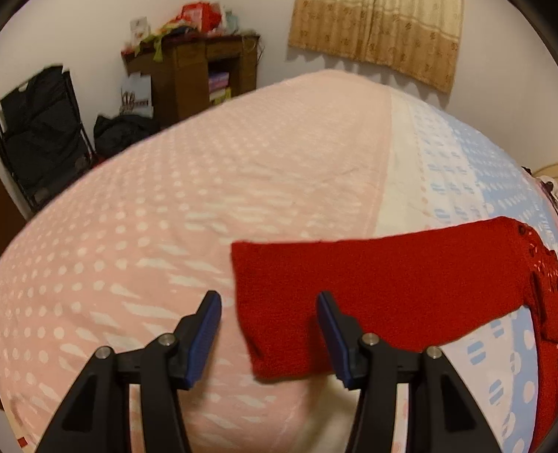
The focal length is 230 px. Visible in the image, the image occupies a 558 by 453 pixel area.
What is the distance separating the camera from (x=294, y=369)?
107 millimetres

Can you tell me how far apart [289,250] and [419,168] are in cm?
28.8

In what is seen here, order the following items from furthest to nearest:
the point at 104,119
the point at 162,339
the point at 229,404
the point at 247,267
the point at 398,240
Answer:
the point at 104,119 > the point at 398,240 > the point at 247,267 > the point at 229,404 > the point at 162,339

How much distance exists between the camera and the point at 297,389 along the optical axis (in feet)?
0.336

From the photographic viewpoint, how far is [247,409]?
9.1 cm

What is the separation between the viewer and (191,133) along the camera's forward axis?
30.2cm

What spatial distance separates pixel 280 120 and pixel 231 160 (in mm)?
157

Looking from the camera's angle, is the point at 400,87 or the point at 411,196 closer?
the point at 411,196

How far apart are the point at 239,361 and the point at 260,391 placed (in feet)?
0.072

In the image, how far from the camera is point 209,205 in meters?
0.194

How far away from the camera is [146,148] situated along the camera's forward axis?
0.868 ft

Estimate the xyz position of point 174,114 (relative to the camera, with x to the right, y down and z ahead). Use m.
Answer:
(-0.666, -0.741, 1.227)

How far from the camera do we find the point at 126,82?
43.00 inches

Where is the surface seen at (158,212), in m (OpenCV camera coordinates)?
(-0.107, -0.014, 0.181)

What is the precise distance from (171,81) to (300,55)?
123.9 centimetres

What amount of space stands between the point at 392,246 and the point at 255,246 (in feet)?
0.393

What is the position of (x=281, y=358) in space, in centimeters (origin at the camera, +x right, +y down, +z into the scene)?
(0.2, 7.3, 11.0)

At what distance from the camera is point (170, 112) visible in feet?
4.024

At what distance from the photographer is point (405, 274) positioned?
16.3cm

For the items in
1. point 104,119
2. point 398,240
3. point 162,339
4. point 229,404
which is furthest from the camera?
point 104,119

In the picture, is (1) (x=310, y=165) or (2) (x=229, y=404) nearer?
(2) (x=229, y=404)

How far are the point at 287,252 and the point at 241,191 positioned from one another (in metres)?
0.082

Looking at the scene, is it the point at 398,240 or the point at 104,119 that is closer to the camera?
the point at 398,240
